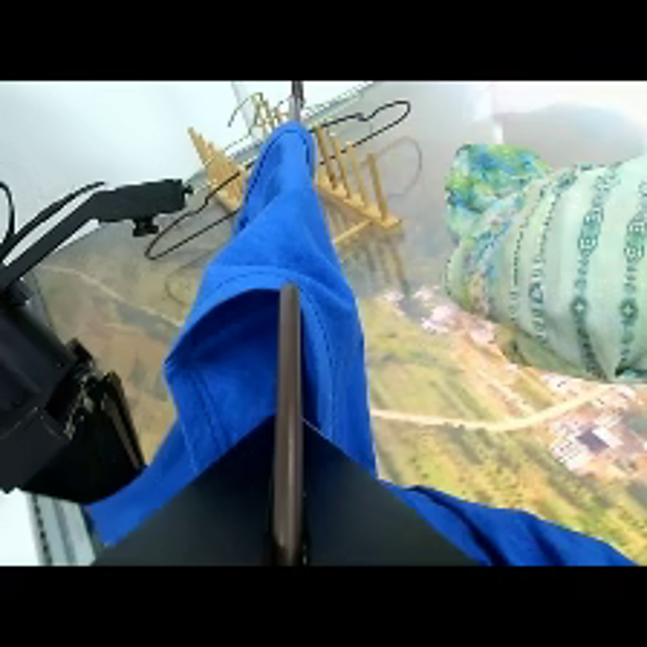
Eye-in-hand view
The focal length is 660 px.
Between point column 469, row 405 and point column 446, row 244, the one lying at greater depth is point column 446, row 244.
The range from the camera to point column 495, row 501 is 48 cm.
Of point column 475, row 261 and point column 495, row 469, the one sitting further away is point column 475, row 261.
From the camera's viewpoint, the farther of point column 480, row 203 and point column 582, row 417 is point column 480, row 203.
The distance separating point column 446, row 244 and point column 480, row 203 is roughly 7 cm.
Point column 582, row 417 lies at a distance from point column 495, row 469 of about 8 cm.
